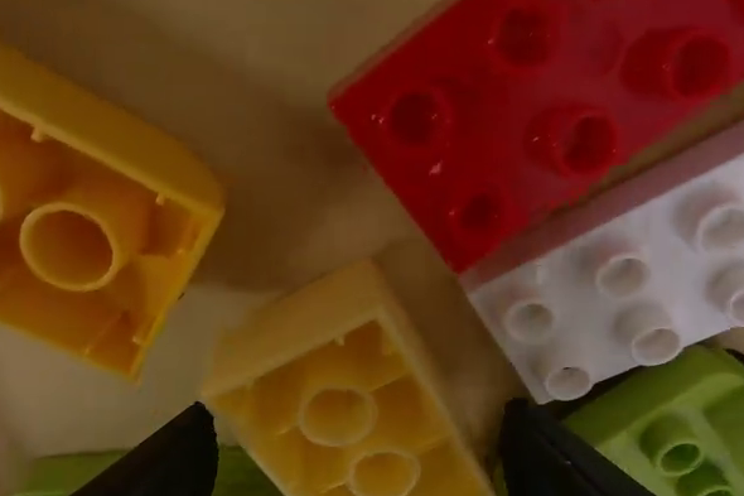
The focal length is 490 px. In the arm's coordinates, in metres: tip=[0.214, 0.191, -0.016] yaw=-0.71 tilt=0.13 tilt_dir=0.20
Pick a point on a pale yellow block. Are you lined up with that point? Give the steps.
Pale yellow block: at (377, 442)
Where the gripper would land: (360, 429)
Offset right in the image ≈ 0.003 m
Offset up in the image ≈ 0.003 m
Image right, in the arm's axes = (cos(yaw), sin(yaw)) = (cos(-0.71), sin(-0.71)) = (0.758, -0.652)
Image up, in the arm's axes = (-sin(yaw), cos(yaw)) = (0.652, 0.758)
Move = offset right · image right + offset up · image up = 0.003 · (0.758, -0.652) + 0.003 · (0.652, 0.758) = (0.004, 0.000) m
New position = tip + move = (0.214, 0.191) + (0.004, 0.000) = (0.218, 0.191) m
Distance to move = √(0.004² + 0.000²) = 0.004 m
Lined up (within 0.02 m)? 0.004 < 0.02, so yes
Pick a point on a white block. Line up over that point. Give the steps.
White block: at (624, 273)
Where the gripper would land: (360, 429)
Offset right in the image ≈ 0.046 m
Offset up in the image ≈ 0.032 m
Image right, in the arm's axes = (cos(yaw), sin(yaw)) = (cos(-0.71), sin(-0.71)) = (0.758, -0.652)
Image up, in the arm's axes = (-sin(yaw), cos(yaw)) = (0.652, 0.758)
Move = offset right · image right + offset up · image up = 0.046 · (0.758, -0.652) + 0.032 · (0.652, 0.758) = (0.056, -0.006) m
New position = tip + move = (0.214, 0.191) + (0.056, -0.006) = (0.270, 0.185) m
Distance to move = √(0.056² + (-0.006)²) = 0.056 m
Lined up to begin with (within 0.02 m)? 0.056 ≥ 0.02, so no
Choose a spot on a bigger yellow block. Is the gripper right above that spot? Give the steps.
Bigger yellow block: at (71, 216)
Where the gripper would land: (360, 429)
Offset right in the image ≈ -0.043 m
Offset up in the image ≈ 0.045 m
Image right, in the arm's axes = (cos(yaw), sin(yaw)) = (cos(-0.71), sin(-0.71)) = (0.758, -0.652)
Image up, in the arm's axes = (-sin(yaw), cos(yaw)) = (0.652, 0.758)
Move = offset right · image right + offset up · image up = -0.043 · (0.758, -0.652) + 0.045 · (0.652, 0.758) = (-0.003, 0.062) m
New position = tip + move = (0.214, 0.191) + (-0.003, 0.062) = (0.211, 0.253) m
Distance to move = √((-0.003)² + 0.062²) = 0.062 m
Lined up (within 0.02 m)? 0.062 ≥ 0.02, so no
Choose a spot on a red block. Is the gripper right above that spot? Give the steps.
Red block: at (498, 109)
Where the gripper would land: (360, 429)
Offset right in the image ≈ 0.020 m
Offset up in the image ≈ 0.059 m
Image right, in the arm's axes = (cos(yaw), sin(yaw)) = (cos(-0.71), sin(-0.71)) = (0.758, -0.652)
Image up, in the arm's axes = (-sin(yaw), cos(yaw)) = (0.652, 0.758)
Move = offset right · image right + offset up · image up = 0.020 · (0.758, -0.652) + 0.059 · (0.652, 0.758) = (0.054, 0.032) m
New position = tip + move = (0.214, 0.191) + (0.054, 0.032) = (0.268, 0.223) m
Distance to move = √(0.054² + 0.032²) = 0.063 m
Lined up (within 0.02 m)? 0.063 ≥ 0.02, so no
